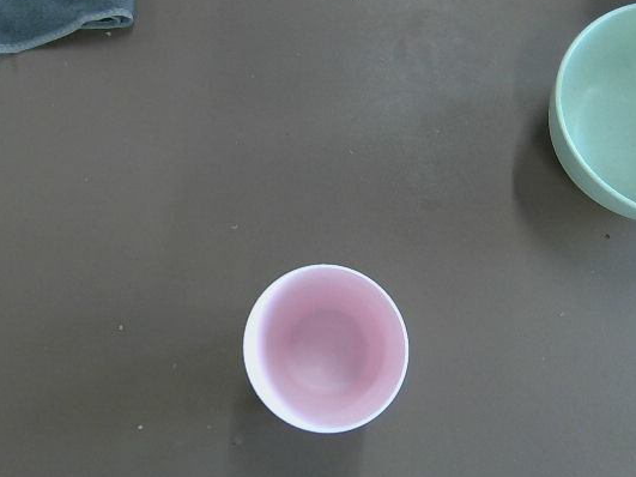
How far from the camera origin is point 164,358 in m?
0.342

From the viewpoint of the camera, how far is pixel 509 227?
35.5 centimetres

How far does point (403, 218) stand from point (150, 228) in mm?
165

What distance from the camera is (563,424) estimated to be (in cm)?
32.9

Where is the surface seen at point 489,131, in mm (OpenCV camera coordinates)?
(114, -71, 369)

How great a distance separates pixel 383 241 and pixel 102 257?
7.17 inches

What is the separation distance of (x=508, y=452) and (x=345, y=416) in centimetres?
11.6

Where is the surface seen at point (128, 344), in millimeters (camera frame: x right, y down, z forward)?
(-118, 66, 344)

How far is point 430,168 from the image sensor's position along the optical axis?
1.195ft

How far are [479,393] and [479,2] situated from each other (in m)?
0.265

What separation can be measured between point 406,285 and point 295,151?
0.375 feet

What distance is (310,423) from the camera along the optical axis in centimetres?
25.7

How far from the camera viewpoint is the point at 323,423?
0.857 feet

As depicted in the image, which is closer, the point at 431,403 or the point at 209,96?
the point at 431,403

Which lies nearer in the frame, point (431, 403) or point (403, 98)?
point (431, 403)

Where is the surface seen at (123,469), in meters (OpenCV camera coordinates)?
(-0.115, 0.136, 0.329)

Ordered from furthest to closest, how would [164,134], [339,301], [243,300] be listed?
[164,134] → [243,300] → [339,301]

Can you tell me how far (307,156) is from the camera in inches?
14.49

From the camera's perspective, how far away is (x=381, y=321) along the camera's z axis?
293 mm

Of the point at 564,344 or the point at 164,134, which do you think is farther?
the point at 164,134

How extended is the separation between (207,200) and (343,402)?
0.503 feet

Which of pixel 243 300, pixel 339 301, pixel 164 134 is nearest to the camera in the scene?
pixel 339 301

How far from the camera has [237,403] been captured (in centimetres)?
33.6
